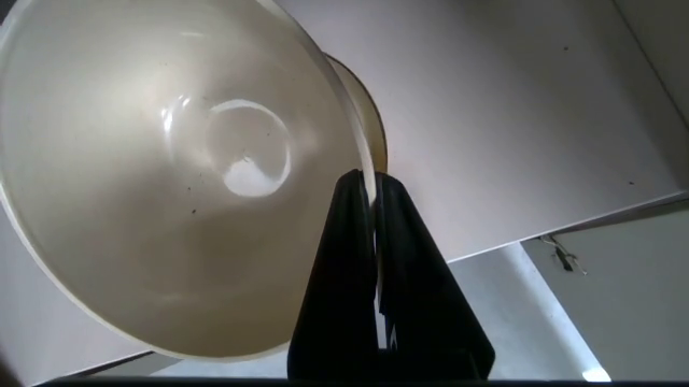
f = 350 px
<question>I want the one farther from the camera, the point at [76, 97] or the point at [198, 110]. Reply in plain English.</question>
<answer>It would be the point at [198, 110].</answer>
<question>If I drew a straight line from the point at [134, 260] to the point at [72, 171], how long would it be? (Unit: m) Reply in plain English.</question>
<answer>It's about 0.049 meters.</answer>
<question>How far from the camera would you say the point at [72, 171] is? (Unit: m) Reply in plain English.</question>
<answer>0.159 meters from the camera.</answer>
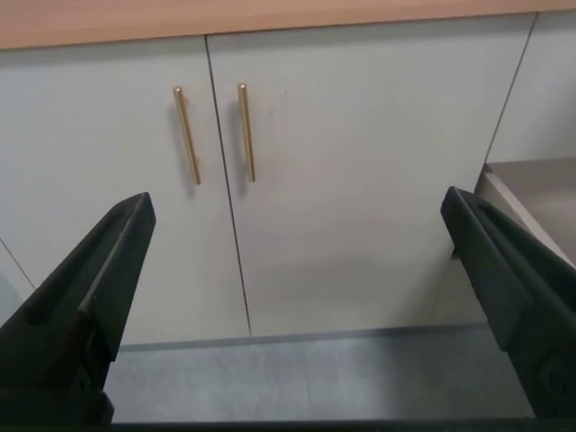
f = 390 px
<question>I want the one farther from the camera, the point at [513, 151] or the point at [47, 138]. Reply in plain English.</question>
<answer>It would be the point at [513, 151].</answer>
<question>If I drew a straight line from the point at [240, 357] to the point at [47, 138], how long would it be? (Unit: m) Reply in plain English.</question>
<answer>It's about 0.648 meters.</answer>
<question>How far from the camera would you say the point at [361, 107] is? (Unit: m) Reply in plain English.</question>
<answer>0.527 meters from the camera.</answer>
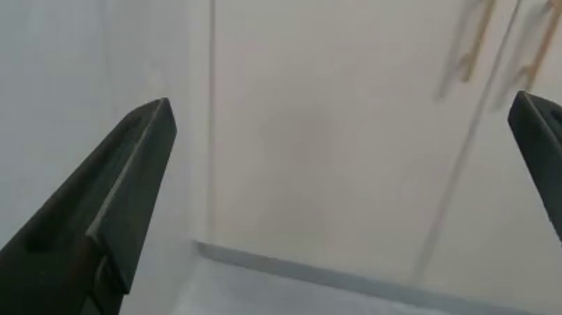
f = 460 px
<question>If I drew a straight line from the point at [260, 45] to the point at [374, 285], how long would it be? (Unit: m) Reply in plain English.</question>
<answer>It's about 0.563 meters.</answer>
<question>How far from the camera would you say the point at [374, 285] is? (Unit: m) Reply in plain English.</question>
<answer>0.933 meters from the camera.</answer>
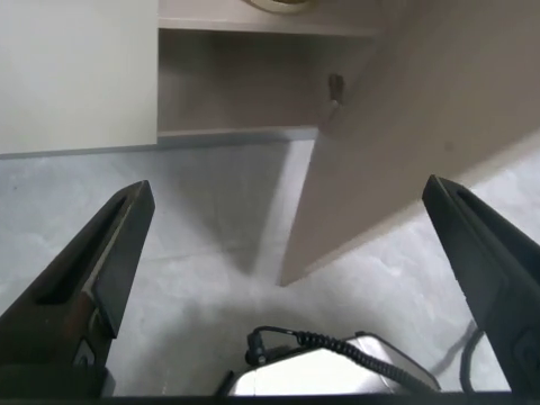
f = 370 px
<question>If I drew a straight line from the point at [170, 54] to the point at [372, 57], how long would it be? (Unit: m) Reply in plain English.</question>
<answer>It's about 0.442 meters.</answer>
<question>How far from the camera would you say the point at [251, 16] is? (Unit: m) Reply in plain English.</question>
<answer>0.539 meters from the camera.</answer>
